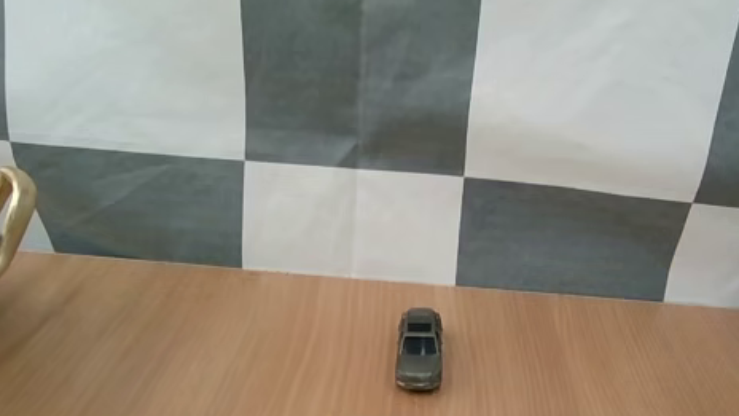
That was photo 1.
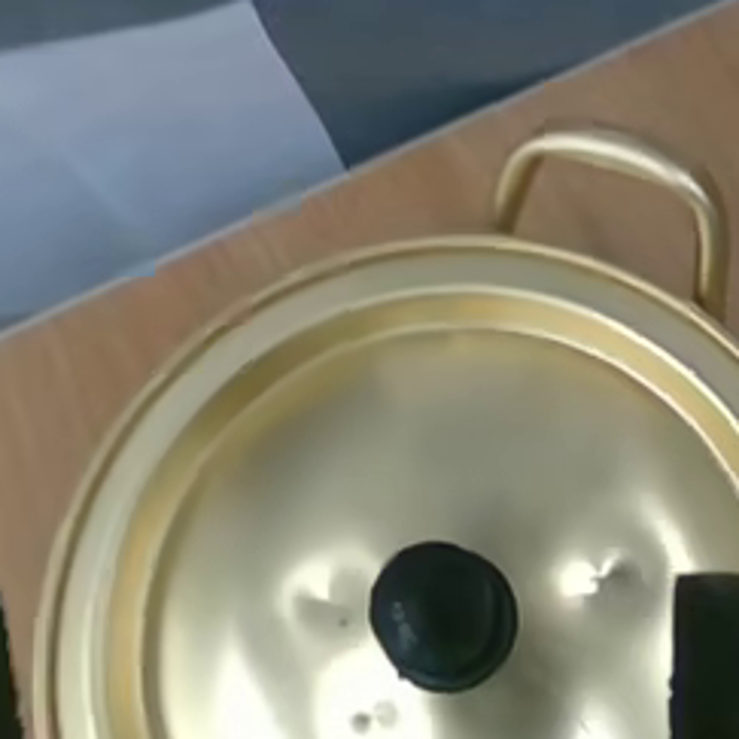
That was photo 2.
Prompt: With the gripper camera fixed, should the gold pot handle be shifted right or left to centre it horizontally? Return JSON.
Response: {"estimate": "left"}

